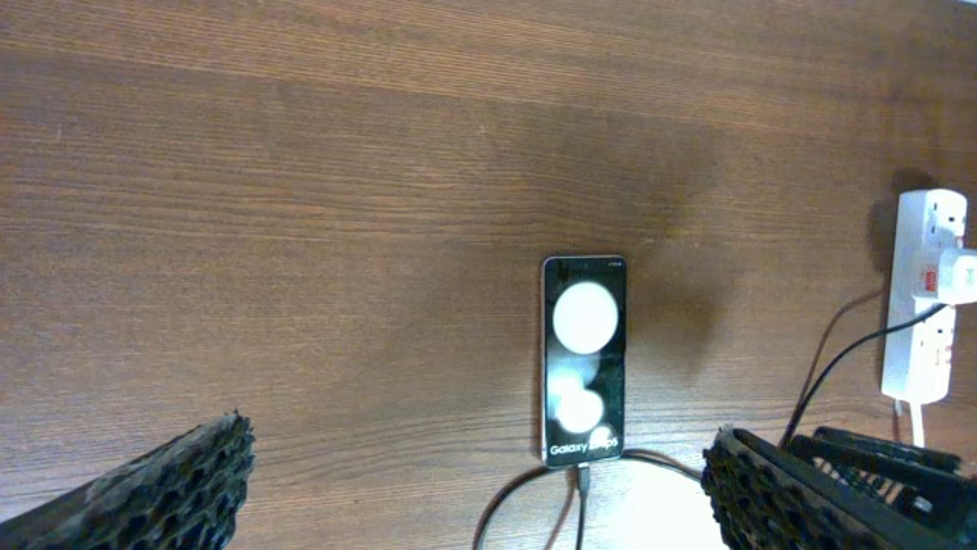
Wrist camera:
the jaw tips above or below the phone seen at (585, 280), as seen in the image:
below
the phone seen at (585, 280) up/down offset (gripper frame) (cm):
9.9 down
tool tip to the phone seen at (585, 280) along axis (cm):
27.1
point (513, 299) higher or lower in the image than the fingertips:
higher
